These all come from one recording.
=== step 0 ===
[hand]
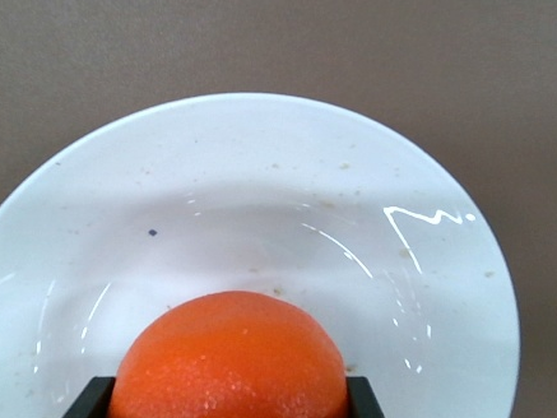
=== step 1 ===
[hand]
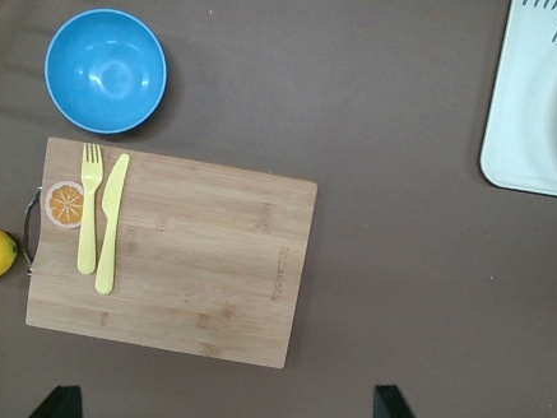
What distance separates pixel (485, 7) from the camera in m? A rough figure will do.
Around 0.60 m.
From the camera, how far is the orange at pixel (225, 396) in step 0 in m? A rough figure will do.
Around 0.12 m.
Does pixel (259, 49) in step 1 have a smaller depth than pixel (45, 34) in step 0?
Nope.
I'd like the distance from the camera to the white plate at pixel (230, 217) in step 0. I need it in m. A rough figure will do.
Around 0.20 m.
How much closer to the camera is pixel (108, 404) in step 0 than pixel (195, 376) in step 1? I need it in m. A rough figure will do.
0.48 m.
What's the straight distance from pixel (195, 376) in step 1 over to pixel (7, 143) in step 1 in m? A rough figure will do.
Around 0.38 m.
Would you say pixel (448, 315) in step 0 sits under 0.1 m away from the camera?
Nope.
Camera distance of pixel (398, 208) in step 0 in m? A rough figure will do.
Around 0.21 m.
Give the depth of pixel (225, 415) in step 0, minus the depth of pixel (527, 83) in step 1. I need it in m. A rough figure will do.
-0.49 m.
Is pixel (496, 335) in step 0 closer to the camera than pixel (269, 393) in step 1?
Yep.
